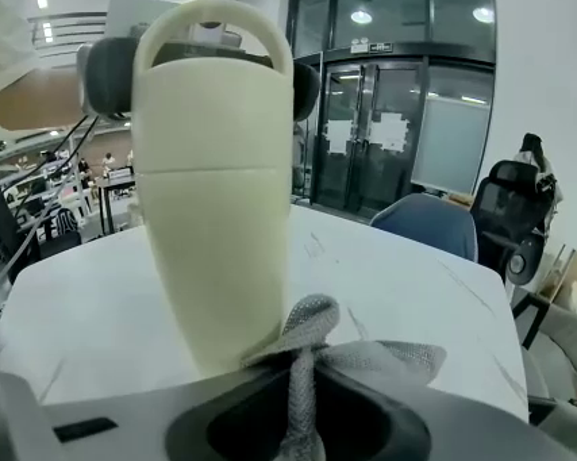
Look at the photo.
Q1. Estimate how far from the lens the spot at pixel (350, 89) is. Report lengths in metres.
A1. 2.925

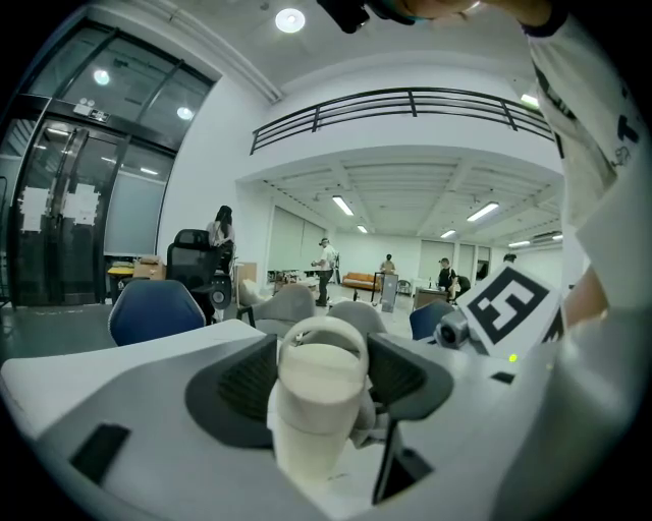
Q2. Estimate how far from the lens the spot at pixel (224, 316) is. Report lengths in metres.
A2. 1.970

